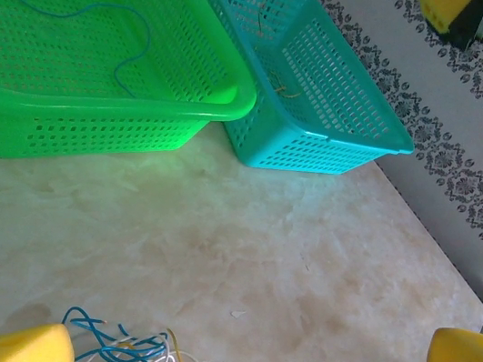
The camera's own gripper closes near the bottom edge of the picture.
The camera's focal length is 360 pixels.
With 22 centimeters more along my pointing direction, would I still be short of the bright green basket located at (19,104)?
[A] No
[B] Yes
A
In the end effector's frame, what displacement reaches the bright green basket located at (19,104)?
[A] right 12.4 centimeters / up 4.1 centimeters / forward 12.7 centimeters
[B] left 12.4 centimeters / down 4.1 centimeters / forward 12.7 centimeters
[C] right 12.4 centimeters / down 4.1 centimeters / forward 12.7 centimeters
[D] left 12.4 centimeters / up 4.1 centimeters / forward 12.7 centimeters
D
